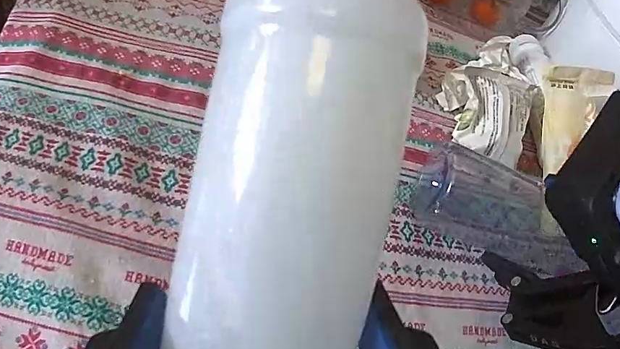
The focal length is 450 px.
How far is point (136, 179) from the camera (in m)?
0.260
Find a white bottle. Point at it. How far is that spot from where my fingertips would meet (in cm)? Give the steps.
Where the fingertips would meet: pixel (259, 297), depth: about 13.1 cm
White bottle: pixel (324, 44), depth: about 9.4 cm
Ahead = object depth - fingertip depth = 9.4 - 13.1 = -3.7 cm
Right of the fingertips: about 1.4 cm
Down from the fingertips: about -6.5 cm
Total distance = sqrt(ahead^2 + right^2 + down^2) = sqrt((-3.7)^2 + 1.4^2 + (-6.5)^2) = 7.6 cm
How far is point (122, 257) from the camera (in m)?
0.232
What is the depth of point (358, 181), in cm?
9.7
